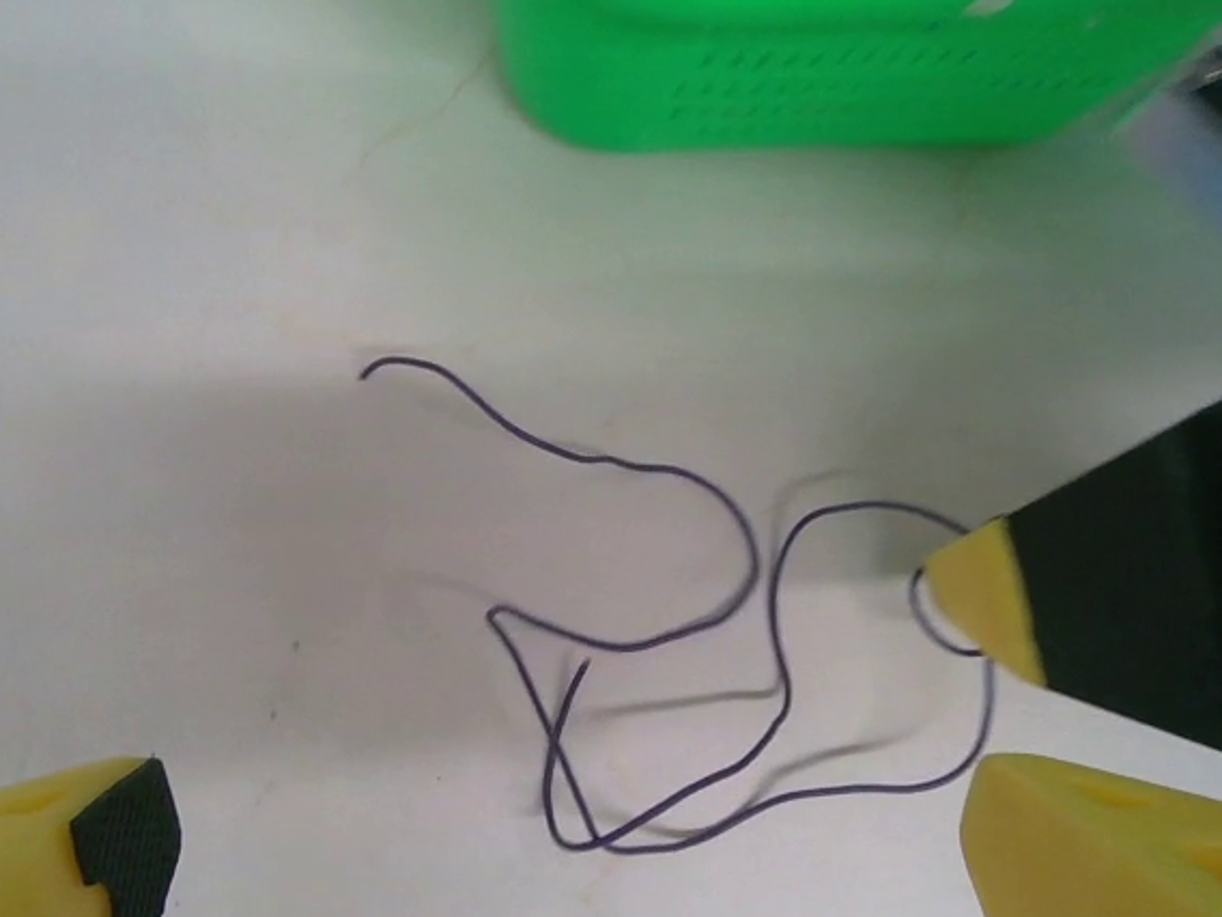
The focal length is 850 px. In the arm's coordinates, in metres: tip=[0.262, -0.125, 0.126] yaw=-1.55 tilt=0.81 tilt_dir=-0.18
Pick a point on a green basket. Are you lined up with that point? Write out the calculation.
Green basket: at (627, 59)
Where the gripper would land if lowered straight down: (473, 791)
Error right in the picture ≈ 0.027 m
Error up in the picture ≈ 0.162 m
Picture right, in the arm's axes = (cos(yaw), sin(yaw)) = (cos(-1.55), sin(-1.55)) = (0.021, -1.000)
Picture up, in the arm's axes = (-sin(yaw), cos(yaw)) = (1.000, 0.021)
Move = error right × picture right + error up × picture up = 0.027 × (0.021, -1.000) + 0.162 × (1.000, 0.021) = (0.163, -0.024) m
Target = tip + move = (0.262, -0.125) + (0.163, -0.024) = (0.425, -0.149) m
Distance to move = √(0.163² + (-0.024)²) = 0.165 m
Lined up (within 0.02 m)? 0.165 ≥ 0.02, so no
